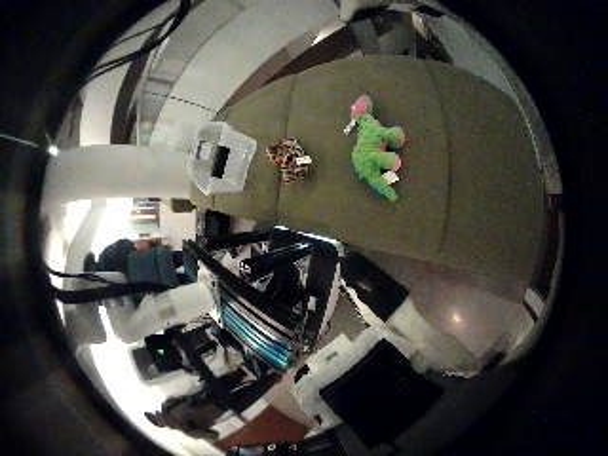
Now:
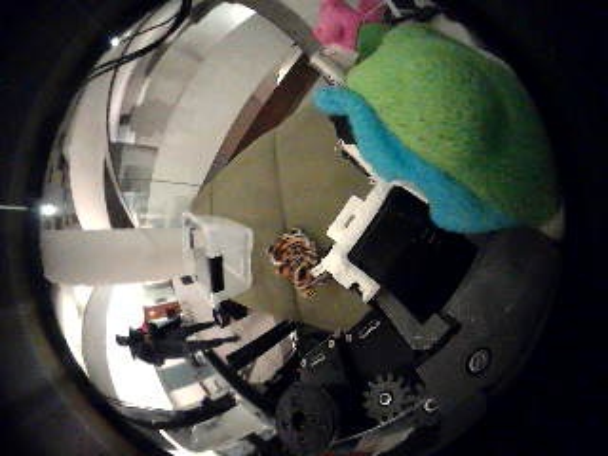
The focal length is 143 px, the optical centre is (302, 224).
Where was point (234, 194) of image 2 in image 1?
[248, 116]
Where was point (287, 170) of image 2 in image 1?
[299, 101]
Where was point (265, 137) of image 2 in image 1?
[288, 77]
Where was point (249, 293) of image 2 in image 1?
[238, 199]
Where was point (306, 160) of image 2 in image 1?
[315, 96]
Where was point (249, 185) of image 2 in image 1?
[264, 109]
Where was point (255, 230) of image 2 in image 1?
[259, 143]
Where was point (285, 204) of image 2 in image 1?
[290, 123]
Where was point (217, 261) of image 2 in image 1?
[225, 149]
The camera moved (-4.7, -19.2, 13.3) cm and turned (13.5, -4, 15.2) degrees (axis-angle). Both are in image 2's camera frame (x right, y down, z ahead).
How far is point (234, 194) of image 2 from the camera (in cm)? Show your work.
Match in image 1: (248, 116)
Lens distortion: too large to triangulate
Estimated depth ≈ 62.7 cm
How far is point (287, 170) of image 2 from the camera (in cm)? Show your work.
Match in image 1: (299, 101)
Lens distortion: too large to triangulate
Estimated depth ≈ 44.4 cm
